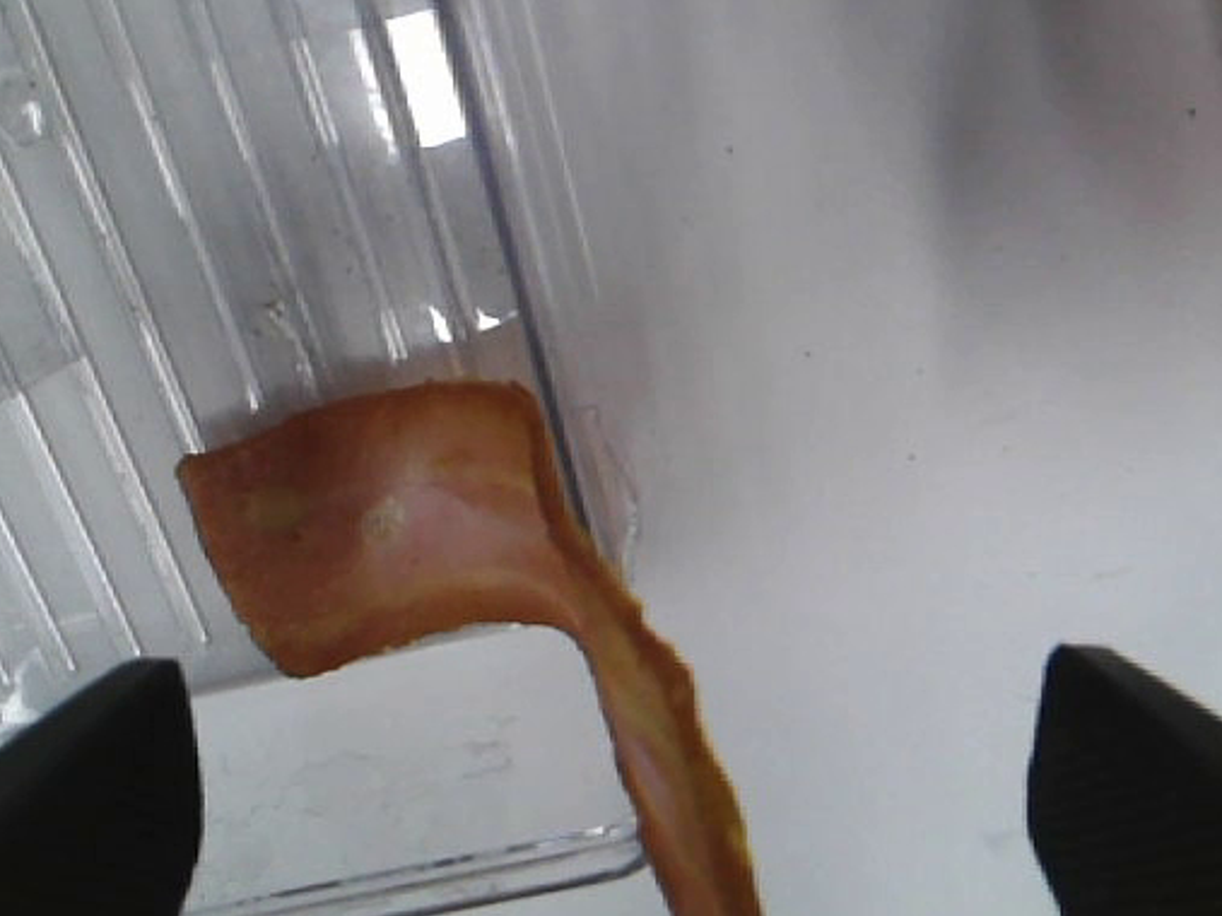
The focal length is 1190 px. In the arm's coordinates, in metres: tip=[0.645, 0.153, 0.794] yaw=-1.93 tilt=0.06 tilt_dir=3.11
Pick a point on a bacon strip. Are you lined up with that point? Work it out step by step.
Bacon strip: pixel (389, 519)
Spot straight below the gripper: (597, 455)
Gap right in the image ≈ -0.031 m
Gap up in the image ≈ -0.008 m
Image right, in the arm's axes = (cos(yaw), sin(yaw)) = (cos(-1.93), sin(-1.93)) = (-0.352, -0.936)
Image up, in the arm's axes = (-sin(yaw), cos(yaw)) = (0.936, -0.352)
Move = gap right × image right + gap up × image up = -0.031 × (-0.352, -0.936) + (-0.008) × (0.936, -0.352) = (0.003, 0.032) m
Goal = tip + move = (0.645, 0.153) + (0.003, 0.032) = (0.648, 0.185) m
Length of the move = √(0.003² + 0.032²) = 0.032 m
Lined up (within 0.02 m)? 0.032 ≥ 0.02, so no
